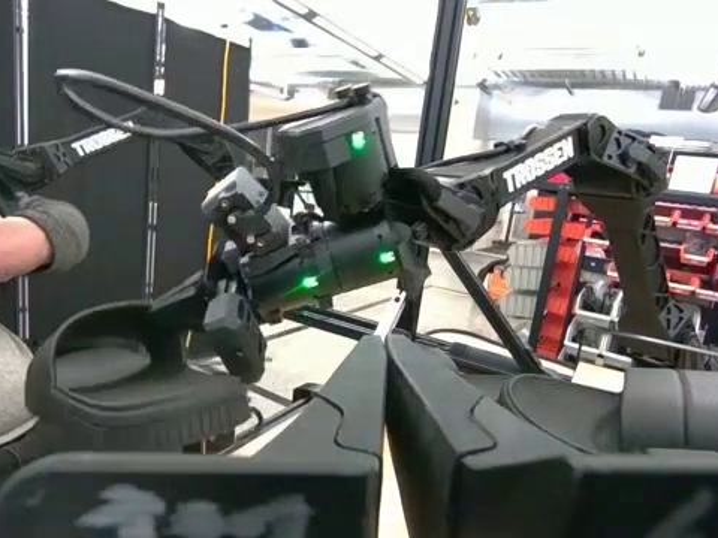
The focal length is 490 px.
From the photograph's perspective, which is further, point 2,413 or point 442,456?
point 2,413

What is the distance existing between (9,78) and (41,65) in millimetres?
113

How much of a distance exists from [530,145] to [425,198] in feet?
0.460

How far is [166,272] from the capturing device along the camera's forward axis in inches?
85.59

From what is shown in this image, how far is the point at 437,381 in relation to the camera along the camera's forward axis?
7.9 cm

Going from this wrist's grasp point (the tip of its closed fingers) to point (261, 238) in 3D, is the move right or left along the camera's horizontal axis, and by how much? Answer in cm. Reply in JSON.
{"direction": "left", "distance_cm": 7.4}

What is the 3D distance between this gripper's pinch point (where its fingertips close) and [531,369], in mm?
641

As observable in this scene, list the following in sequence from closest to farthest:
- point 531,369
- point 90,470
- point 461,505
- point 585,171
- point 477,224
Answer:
point 90,470 → point 461,505 → point 477,224 → point 585,171 → point 531,369

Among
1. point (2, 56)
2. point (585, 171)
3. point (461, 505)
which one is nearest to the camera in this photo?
point (461, 505)

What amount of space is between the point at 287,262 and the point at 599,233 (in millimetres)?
2049

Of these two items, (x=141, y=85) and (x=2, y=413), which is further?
(x=141, y=85)

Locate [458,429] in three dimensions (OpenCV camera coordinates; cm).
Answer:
(1.3, 2.1, 6.4)

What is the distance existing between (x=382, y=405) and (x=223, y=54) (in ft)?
7.847

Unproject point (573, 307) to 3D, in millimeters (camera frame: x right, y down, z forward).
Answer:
(929, 166, 2140)

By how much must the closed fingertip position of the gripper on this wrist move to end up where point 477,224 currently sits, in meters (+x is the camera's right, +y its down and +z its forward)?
(0.084, -0.052, 0.258)

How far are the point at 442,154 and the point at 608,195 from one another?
0.855 ft

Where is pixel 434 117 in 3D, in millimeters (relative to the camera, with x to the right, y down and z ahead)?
(110, -224, 720)

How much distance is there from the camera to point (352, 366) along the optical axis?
0.280 feet

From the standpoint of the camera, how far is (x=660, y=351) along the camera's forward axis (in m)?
0.639

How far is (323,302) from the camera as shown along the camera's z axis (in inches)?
15.05

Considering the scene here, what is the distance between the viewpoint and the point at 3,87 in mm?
1584

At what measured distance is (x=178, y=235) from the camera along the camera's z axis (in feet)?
7.151

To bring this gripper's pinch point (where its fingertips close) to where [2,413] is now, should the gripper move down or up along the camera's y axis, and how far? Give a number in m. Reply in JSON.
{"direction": "down", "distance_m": 0.172}

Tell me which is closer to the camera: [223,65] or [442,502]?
[442,502]

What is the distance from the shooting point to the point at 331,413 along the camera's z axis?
6.7cm

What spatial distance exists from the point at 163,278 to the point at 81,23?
1.062 metres

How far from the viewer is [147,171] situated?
200.4 cm
